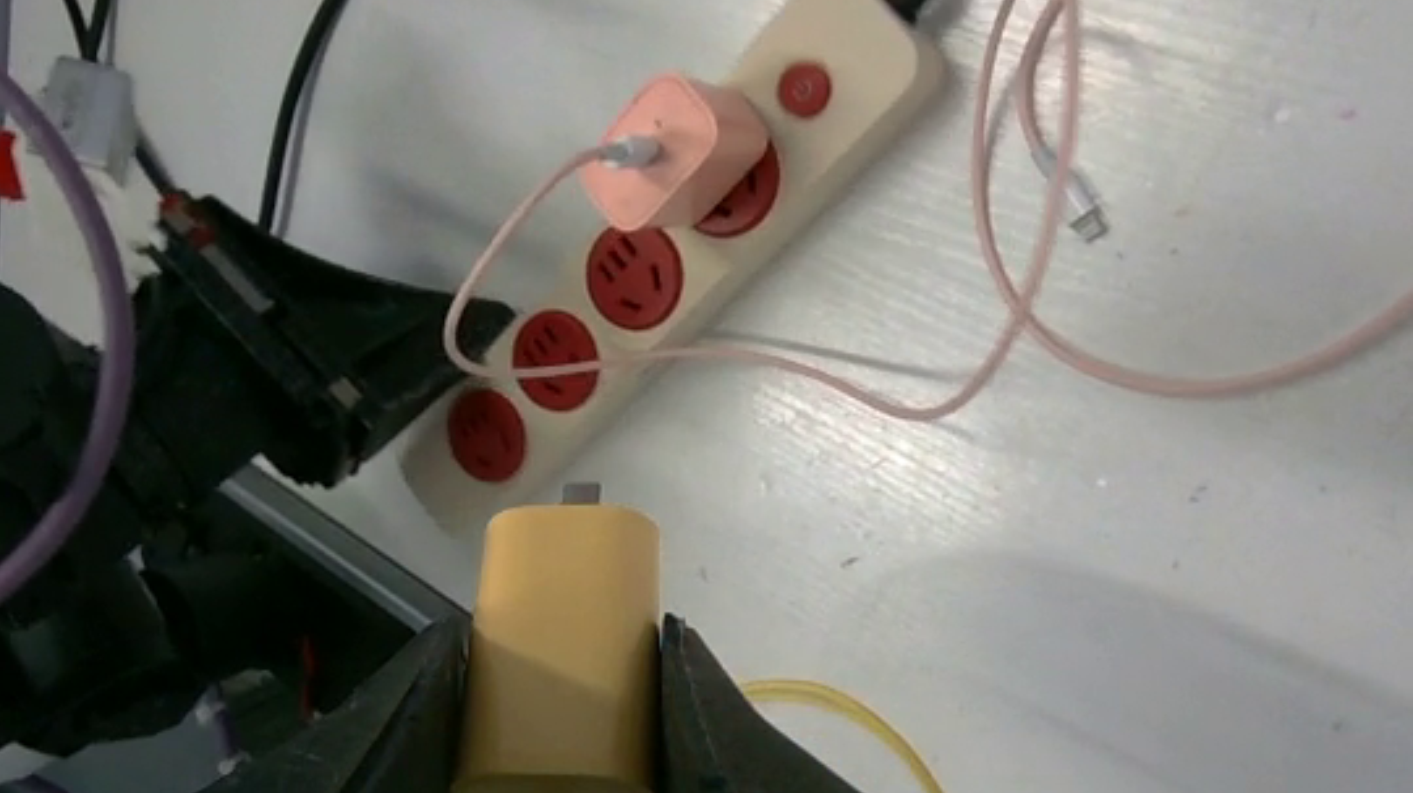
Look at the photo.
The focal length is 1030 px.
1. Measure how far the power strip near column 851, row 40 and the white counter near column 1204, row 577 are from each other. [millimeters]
It's about 187mm.
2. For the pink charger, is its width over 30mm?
Yes
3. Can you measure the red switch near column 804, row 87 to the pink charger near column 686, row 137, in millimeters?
The distance is about 52mm.
